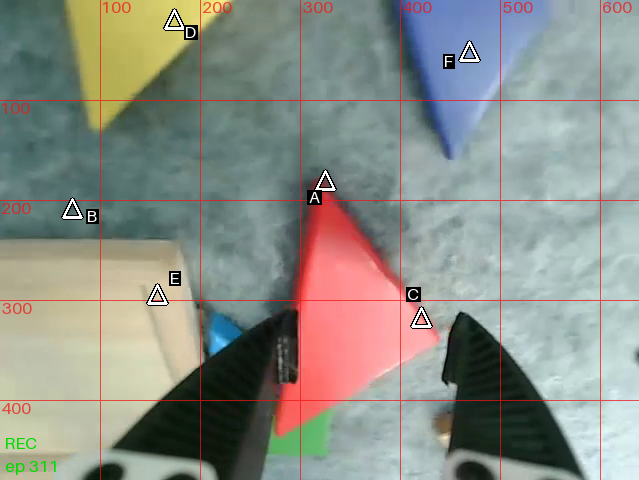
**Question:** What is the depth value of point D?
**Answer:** 89 mm

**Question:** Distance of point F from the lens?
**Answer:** 94 mm

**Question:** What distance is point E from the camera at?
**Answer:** 131 mm

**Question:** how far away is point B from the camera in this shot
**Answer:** 123 mm

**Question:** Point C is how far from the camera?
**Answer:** 140 mm

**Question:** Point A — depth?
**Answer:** 120 mm

